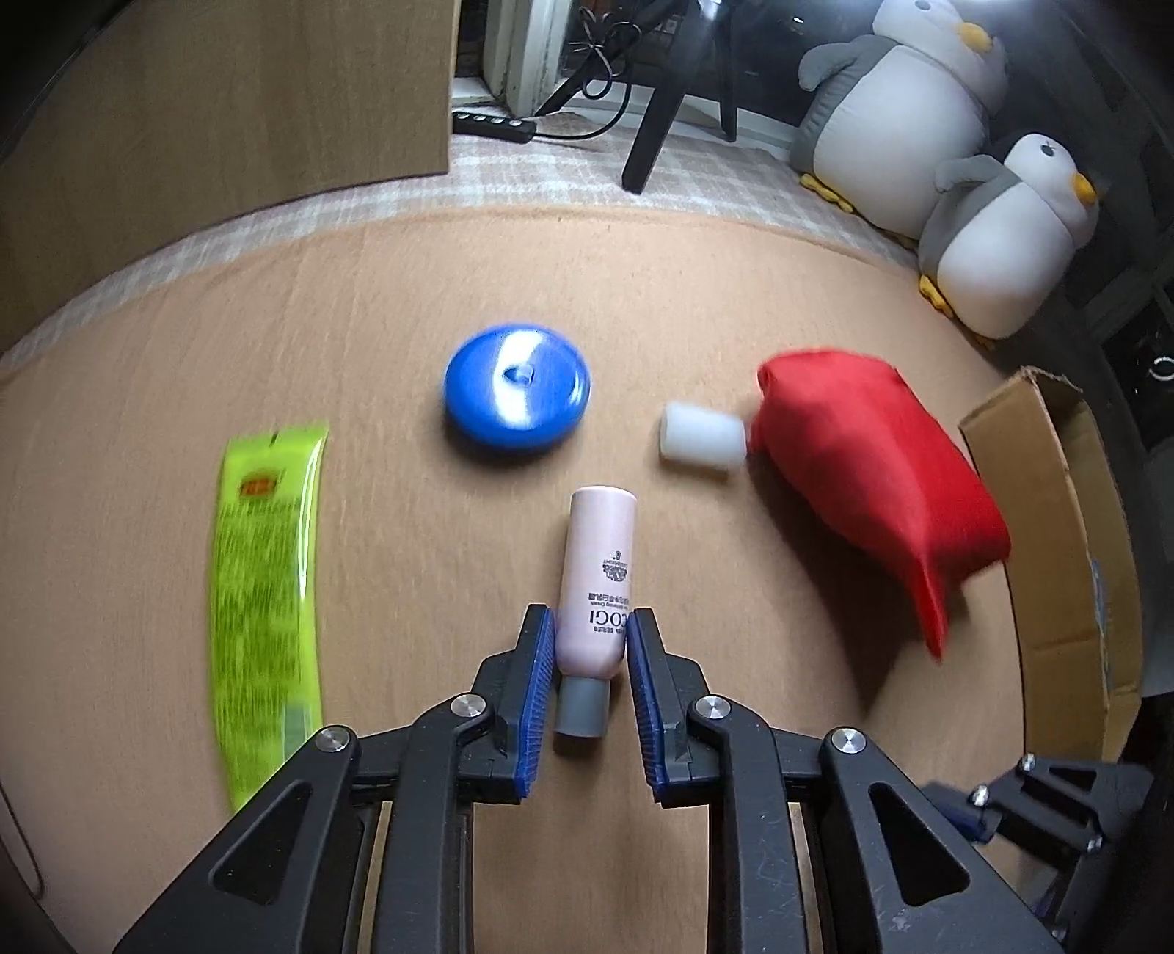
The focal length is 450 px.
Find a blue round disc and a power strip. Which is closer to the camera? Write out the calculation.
Blue round disc: pixel (518, 395), depth ≈ 14.5 cm
Power strip: pixel (490, 128), depth ≈ 23.3 cm
Comparison: 14.5 < 23.3
Closer: blue round disc
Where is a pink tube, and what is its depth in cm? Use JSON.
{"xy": [596, 573], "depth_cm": 12.5}
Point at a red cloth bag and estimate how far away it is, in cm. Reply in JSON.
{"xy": [872, 469], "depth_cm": 12.5}
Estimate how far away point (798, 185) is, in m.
0.294
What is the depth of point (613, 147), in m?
0.253
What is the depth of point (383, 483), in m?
0.140
